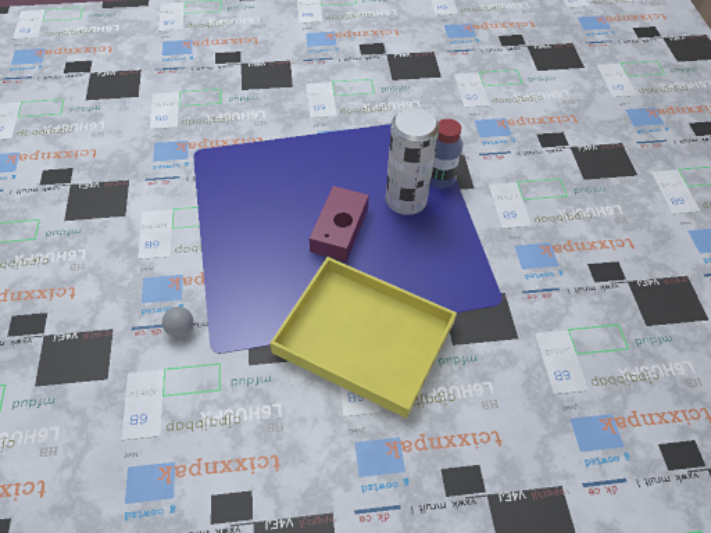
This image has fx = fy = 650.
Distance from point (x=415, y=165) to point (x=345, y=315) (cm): 18.7 cm
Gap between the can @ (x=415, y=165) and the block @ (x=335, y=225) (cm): 2.4 cm
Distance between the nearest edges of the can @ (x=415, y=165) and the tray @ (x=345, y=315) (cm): 11.1 cm
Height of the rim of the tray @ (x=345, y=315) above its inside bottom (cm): 2.0 cm
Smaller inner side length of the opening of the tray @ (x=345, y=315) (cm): 11.9 cm
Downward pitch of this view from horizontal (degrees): 55°
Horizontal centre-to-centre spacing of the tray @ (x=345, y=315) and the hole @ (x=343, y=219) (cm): 14.6 cm
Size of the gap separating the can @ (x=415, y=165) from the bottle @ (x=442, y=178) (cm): 1.6 cm
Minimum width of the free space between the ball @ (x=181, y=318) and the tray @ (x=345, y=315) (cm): 9.0 cm
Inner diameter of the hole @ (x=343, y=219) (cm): 2.3 cm
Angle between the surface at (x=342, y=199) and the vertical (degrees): 90°
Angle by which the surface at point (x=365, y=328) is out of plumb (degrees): 90°
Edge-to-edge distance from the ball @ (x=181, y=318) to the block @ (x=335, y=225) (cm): 15.7 cm
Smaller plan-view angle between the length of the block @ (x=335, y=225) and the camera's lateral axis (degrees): 72°
